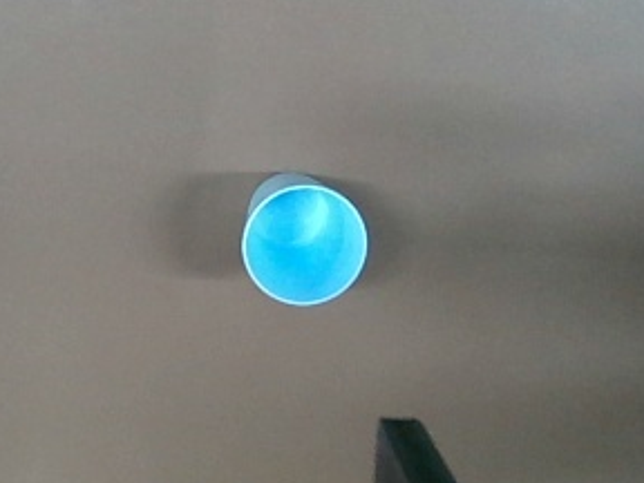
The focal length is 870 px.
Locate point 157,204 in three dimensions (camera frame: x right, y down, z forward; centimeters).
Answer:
(-11.7, -2.6, 61.0)

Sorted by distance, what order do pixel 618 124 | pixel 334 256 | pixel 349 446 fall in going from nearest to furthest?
pixel 334 256, pixel 618 124, pixel 349 446

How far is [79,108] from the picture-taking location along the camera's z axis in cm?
58.2

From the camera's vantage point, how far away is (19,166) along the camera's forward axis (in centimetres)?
58.7

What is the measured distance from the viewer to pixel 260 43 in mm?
588

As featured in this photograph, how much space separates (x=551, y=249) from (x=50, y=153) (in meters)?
0.36

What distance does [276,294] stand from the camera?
0.56m

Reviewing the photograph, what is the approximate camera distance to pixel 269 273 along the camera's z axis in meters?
0.58

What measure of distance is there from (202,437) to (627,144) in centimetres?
37.3

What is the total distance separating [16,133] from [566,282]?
41.0 cm

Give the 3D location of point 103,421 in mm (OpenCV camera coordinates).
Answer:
(-164, 135, 652)

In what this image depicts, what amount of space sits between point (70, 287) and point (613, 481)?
436mm

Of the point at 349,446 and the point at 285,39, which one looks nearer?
the point at 285,39

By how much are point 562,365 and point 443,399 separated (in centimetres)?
9.0

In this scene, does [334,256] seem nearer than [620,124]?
Yes

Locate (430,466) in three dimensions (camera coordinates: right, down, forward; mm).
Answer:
(16, 33, 140)

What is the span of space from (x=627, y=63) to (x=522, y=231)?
136mm

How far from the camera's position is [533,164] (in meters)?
0.64

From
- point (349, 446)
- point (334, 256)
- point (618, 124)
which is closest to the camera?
point (334, 256)

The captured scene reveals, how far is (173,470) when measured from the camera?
0.67 meters

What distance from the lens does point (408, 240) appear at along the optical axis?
2.113 feet

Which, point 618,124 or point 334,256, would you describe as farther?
point 618,124

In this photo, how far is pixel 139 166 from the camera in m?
0.60
